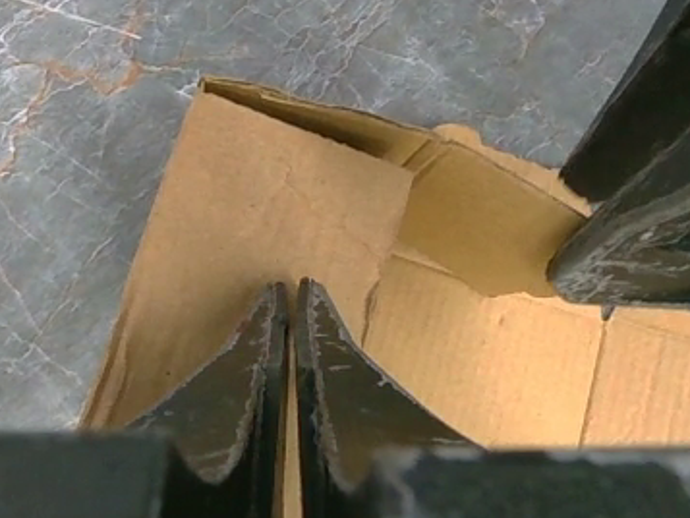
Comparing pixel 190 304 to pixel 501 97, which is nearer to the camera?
pixel 190 304

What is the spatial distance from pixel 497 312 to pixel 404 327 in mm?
31

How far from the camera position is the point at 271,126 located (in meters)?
0.155

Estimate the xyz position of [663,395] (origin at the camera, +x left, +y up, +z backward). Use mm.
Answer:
(-103, -44, -255)

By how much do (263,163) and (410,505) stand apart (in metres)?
0.125

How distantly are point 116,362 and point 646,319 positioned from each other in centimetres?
18.3

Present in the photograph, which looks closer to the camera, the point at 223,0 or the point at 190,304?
the point at 190,304

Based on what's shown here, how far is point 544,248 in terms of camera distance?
0.187 meters

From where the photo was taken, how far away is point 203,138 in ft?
0.495

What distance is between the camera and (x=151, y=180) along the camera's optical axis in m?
0.236

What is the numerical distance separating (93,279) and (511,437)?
13.9 cm

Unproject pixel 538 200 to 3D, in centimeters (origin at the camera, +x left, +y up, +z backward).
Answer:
(-4.2, 1.3, -16.9)

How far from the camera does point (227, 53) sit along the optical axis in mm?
246

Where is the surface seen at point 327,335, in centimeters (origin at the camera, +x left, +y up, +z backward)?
(0.3, -1.1, -11.5)

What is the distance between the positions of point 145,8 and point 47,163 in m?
0.061

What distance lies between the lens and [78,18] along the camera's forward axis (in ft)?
0.783

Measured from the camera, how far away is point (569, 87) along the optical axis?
0.873 ft

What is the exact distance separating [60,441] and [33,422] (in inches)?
8.14

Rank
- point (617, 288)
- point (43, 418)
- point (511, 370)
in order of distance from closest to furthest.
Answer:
point (617, 288) → point (43, 418) → point (511, 370)

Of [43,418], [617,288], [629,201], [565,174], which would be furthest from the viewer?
[43,418]

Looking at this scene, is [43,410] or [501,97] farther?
[501,97]

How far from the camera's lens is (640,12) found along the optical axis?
0.275 m

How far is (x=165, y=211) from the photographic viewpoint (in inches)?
5.81
